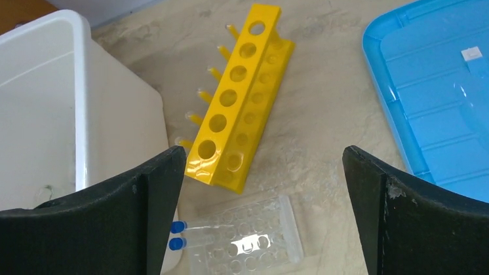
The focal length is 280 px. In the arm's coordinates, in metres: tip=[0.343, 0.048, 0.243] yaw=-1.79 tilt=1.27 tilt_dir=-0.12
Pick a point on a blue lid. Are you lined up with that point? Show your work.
Blue lid: at (451, 47)
Spot straight below the gripper: (321, 195)
Offset right in the image: about 0.179 m
Offset up in the image: about 0.175 m
Image right, in the arm's axes = (cos(yaw), sin(yaw)) = (cos(-1.79), sin(-1.79)) = (-0.217, -0.976)
Image up, in the arm's axes = (-sin(yaw), cos(yaw)) = (0.976, -0.217)
Move = offset right * image right + offset up * image up = 0.179 * (-0.217, -0.976) + 0.175 * (0.976, -0.217) = (0.132, -0.213) m
Goal = tip + move = (0.343, 0.048) + (0.132, -0.213) = (0.475, -0.165) m
Distance to move = sqrt(0.132^2 + (-0.213)^2) = 0.251 m
Lined up (within 0.02 m)? 0.251 >= 0.02, so no
